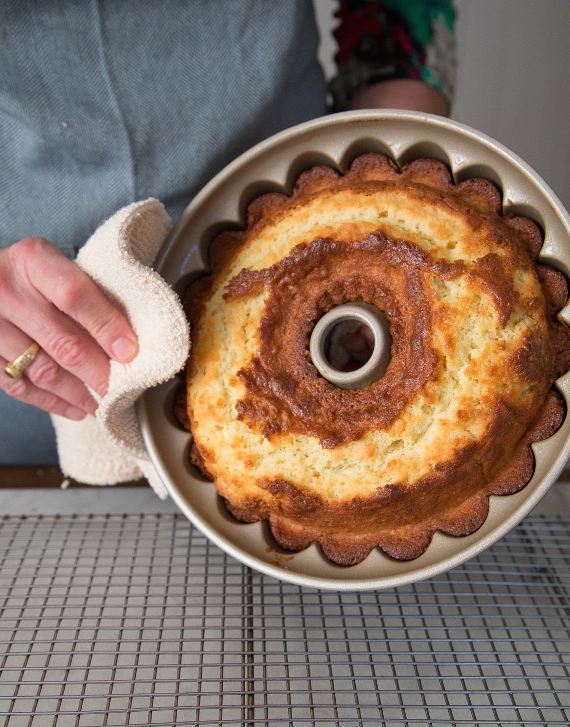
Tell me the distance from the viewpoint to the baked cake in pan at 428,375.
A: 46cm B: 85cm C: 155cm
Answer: A
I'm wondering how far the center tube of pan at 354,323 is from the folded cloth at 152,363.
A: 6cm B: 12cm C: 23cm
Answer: B
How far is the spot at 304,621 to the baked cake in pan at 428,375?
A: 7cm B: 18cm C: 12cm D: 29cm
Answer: B
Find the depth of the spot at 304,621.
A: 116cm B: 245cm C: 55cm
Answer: C
